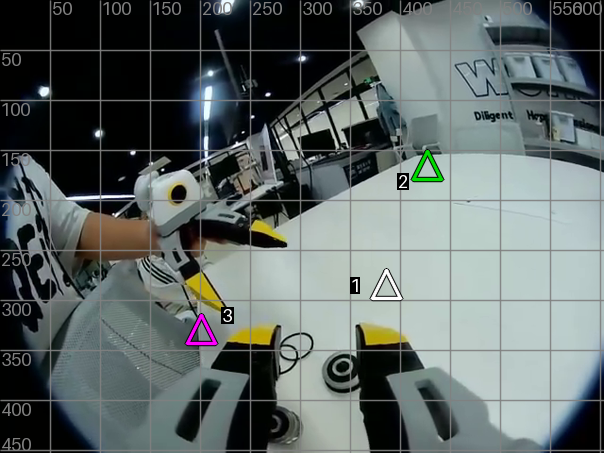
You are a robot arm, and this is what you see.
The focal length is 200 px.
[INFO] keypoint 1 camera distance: 25.6 centimeters
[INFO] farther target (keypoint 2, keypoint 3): Keypoint 2
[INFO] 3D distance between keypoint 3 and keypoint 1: 32.3 centimeters
